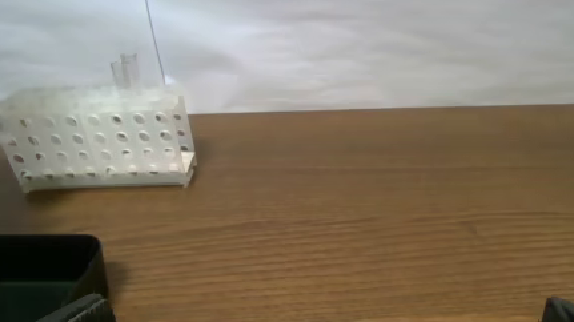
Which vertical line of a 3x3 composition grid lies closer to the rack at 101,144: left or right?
Left
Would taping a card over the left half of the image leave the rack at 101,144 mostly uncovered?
No
